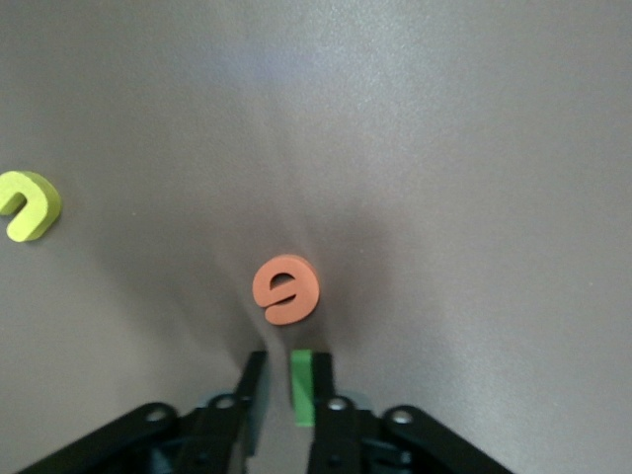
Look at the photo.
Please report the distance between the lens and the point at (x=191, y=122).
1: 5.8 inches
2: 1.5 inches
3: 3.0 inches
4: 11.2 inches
1
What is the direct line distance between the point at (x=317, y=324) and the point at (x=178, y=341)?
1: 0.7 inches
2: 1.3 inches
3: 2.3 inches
3
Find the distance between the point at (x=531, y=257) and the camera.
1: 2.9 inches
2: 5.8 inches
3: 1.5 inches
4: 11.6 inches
2
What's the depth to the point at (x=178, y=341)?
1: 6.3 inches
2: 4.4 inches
1
